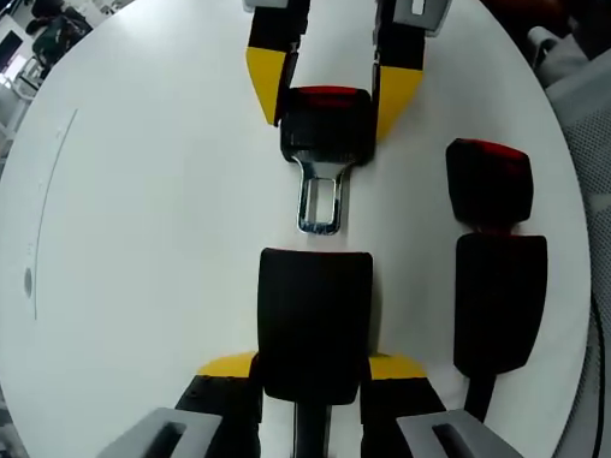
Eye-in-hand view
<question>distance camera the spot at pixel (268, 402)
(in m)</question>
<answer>0.123 meters</answer>
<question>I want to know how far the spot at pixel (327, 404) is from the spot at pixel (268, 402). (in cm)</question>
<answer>4.5 centimeters</answer>
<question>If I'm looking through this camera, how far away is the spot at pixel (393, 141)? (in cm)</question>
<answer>14.3 centimeters</answer>
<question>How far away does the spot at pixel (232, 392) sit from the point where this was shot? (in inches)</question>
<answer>2.7 inches</answer>
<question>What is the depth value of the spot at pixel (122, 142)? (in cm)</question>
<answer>17.7 centimeters</answer>
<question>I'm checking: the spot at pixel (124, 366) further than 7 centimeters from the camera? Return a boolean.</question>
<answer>true</answer>
